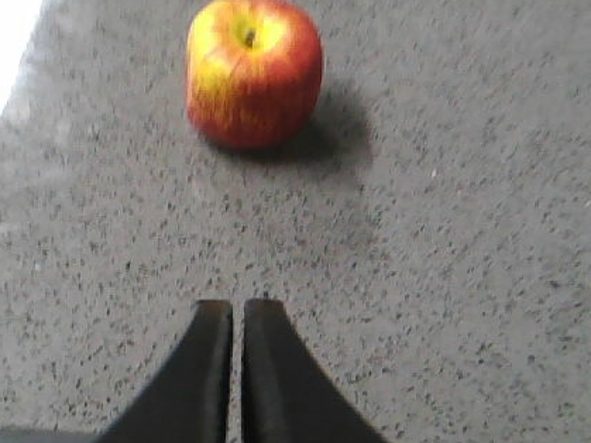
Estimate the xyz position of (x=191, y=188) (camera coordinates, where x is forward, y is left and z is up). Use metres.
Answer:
(0.345, 0.052, 0.017)

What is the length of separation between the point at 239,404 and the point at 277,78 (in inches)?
5.56

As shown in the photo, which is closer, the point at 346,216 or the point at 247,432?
the point at 247,432

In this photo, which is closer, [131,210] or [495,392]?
[495,392]

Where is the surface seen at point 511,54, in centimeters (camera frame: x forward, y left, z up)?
(42.2, -12.8, 10.0)

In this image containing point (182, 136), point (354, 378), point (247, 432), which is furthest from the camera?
point (182, 136)

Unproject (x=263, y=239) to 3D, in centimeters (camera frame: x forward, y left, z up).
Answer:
(33.3, 1.5, -0.8)

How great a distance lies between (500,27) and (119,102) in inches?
9.29

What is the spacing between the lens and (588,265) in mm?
347

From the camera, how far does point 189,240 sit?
1.077 ft

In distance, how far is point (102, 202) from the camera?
335 mm

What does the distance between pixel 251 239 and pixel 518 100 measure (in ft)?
0.585

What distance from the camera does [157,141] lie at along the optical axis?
35.8cm

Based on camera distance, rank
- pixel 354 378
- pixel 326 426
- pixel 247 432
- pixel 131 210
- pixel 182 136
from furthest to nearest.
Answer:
1. pixel 182 136
2. pixel 131 210
3. pixel 354 378
4. pixel 247 432
5. pixel 326 426

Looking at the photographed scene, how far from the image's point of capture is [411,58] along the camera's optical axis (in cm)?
41.2

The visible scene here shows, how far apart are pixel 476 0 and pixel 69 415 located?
13.46 inches

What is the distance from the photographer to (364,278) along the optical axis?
328 millimetres

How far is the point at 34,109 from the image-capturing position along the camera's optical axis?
0.362m

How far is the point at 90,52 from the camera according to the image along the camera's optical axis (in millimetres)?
388

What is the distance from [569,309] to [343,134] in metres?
0.137

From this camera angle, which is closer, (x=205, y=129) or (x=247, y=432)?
(x=247, y=432)

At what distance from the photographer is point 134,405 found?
84mm

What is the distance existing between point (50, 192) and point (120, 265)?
55 mm
